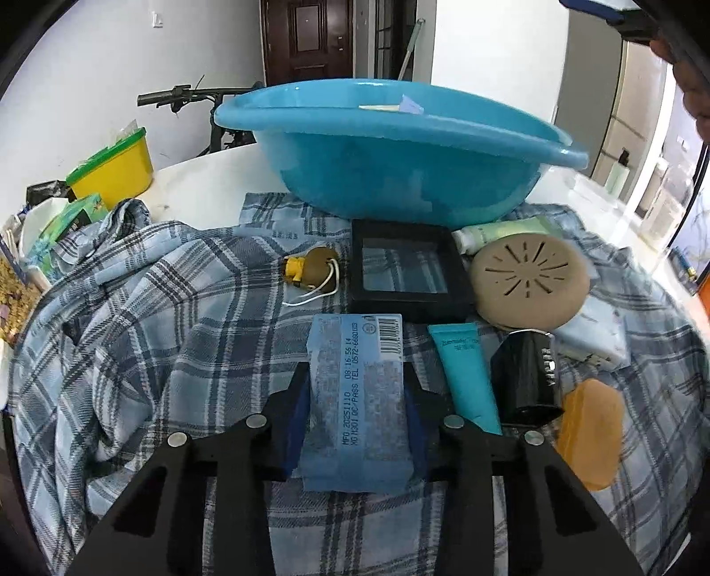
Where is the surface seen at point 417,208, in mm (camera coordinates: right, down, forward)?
(40, -58, 163)

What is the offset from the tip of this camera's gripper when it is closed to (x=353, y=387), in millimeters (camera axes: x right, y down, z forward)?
(0, -1, -30)

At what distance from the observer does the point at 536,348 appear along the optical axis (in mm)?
105

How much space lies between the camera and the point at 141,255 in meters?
0.137

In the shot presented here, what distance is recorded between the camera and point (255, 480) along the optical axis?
0.055 metres

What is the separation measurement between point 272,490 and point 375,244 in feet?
0.522

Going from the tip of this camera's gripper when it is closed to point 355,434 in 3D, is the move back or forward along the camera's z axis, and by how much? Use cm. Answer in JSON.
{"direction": "back", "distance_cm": 4.0}

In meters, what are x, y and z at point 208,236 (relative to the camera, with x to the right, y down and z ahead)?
(-0.094, -0.041, 0.155)

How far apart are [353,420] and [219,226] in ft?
0.668

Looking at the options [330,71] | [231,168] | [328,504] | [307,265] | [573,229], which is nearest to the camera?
[328,504]

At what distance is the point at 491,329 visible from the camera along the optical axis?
0.144m

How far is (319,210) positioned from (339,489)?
0.642ft

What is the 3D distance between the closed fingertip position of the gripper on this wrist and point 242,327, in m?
0.069

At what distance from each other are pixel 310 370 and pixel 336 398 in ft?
0.055

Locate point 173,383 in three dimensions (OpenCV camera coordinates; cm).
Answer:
(-8.8, 4.1, 10.7)

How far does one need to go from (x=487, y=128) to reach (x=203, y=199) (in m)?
0.279

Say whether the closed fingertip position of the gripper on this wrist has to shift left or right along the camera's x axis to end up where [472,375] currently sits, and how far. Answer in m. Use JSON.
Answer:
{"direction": "right", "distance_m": 0.054}

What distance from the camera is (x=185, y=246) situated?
14.7 centimetres

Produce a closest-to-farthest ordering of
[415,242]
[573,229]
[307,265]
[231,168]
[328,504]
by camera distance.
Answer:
[328,504] < [307,265] < [415,242] < [573,229] < [231,168]

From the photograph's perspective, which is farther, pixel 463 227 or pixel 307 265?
pixel 463 227

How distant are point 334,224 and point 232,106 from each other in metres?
0.129

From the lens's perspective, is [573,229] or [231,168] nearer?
[573,229]

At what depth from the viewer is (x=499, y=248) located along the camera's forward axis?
15.9 centimetres

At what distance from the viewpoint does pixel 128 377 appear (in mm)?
100

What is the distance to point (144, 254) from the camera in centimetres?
13.8

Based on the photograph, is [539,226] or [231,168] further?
[231,168]

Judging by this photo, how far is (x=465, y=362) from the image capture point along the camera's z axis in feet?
0.393
